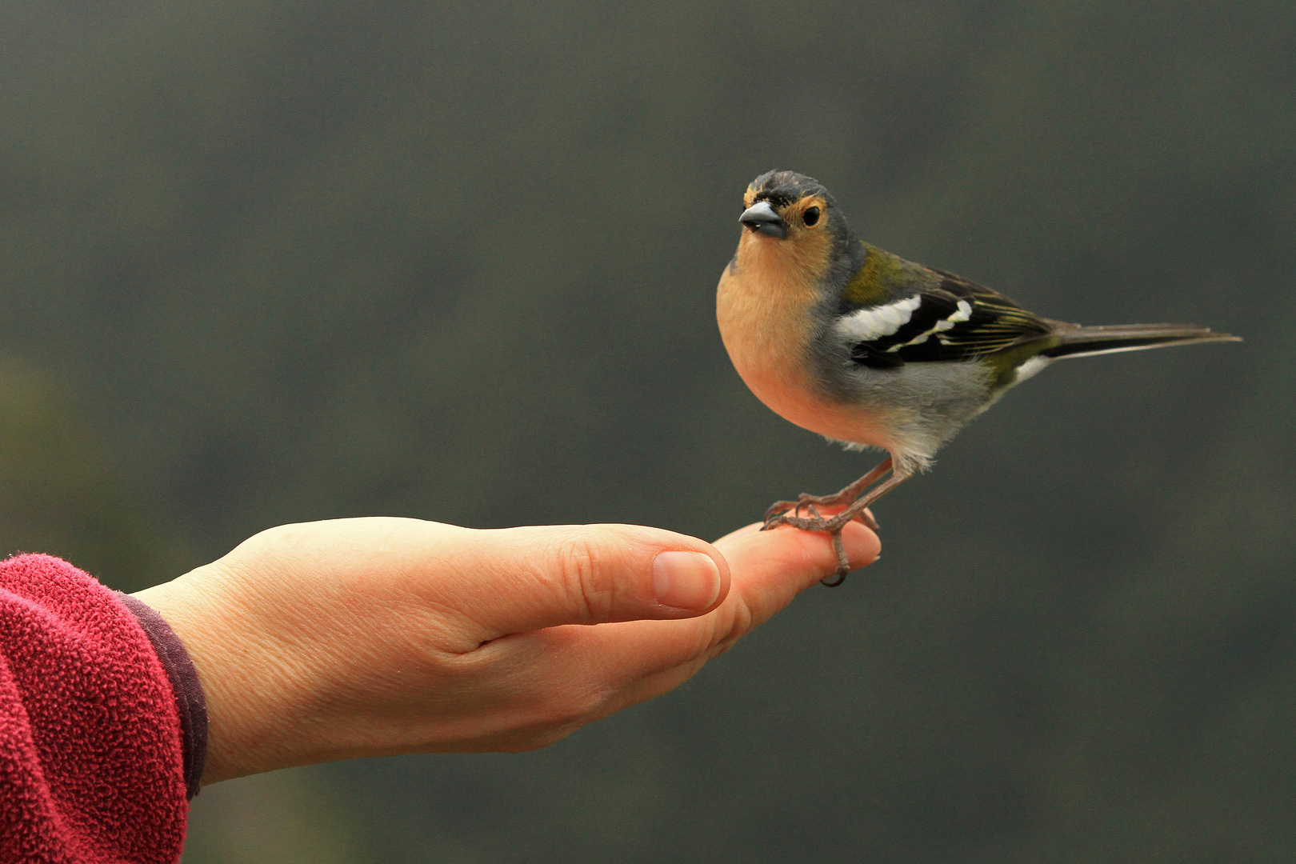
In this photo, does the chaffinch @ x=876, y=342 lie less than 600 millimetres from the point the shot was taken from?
yes
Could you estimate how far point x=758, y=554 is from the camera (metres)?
0.318 metres
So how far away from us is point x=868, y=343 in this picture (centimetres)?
31.3 centimetres
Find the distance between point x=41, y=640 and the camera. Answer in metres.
0.227 metres
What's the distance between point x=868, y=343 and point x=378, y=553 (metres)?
0.131 metres
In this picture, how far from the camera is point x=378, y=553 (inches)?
10.3 inches
